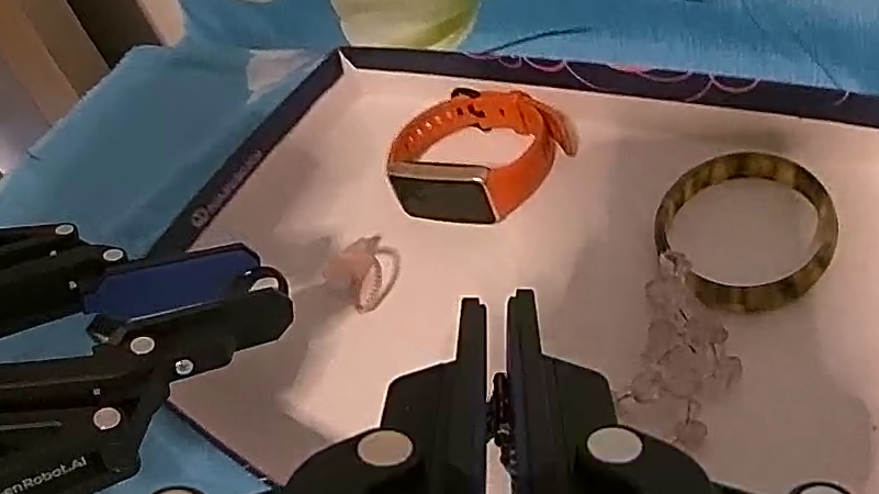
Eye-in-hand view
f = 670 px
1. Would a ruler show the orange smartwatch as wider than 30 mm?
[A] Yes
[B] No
A
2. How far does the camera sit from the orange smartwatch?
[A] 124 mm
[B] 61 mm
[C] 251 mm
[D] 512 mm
C
